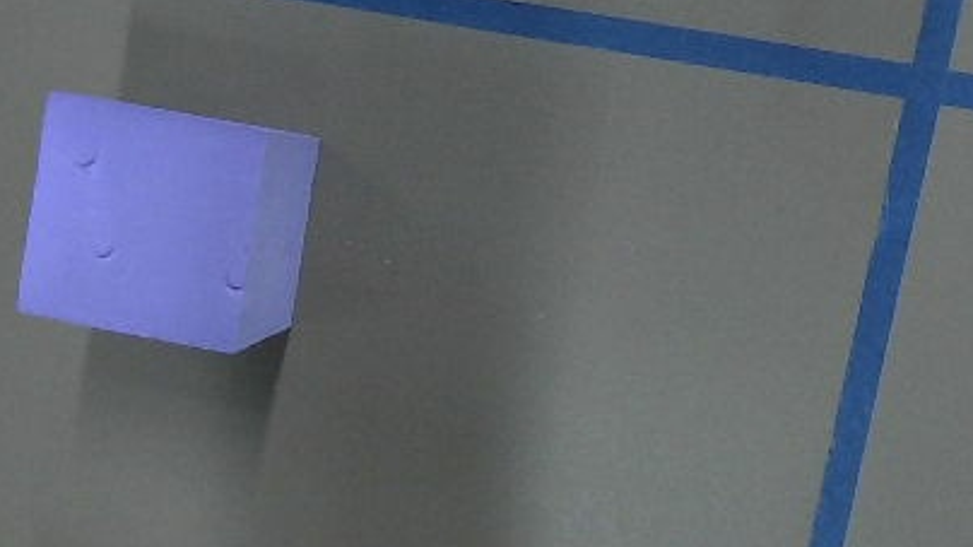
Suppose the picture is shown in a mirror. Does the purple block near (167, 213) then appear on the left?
No.
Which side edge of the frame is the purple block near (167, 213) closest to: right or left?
Left.
